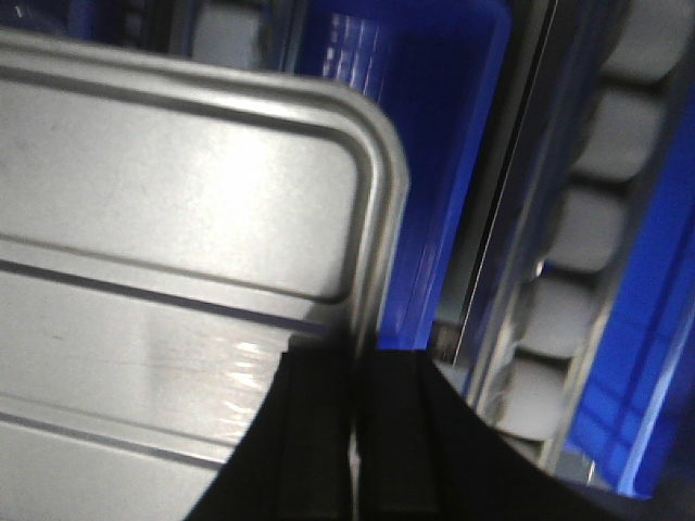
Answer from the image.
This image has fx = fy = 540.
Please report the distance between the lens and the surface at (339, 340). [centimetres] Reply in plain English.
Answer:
Seen from the camera, the surface at (339, 340) lies at a depth of 12.0 centimetres.
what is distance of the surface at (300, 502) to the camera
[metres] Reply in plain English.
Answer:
Measured from the camera, the surface at (300, 502) is 0.072 metres away.
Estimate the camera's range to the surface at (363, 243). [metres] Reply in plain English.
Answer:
From the lens, the surface at (363, 243) is about 0.118 metres away.
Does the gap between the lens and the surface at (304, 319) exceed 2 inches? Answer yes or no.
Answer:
yes
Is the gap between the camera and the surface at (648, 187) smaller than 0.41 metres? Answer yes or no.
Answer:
yes
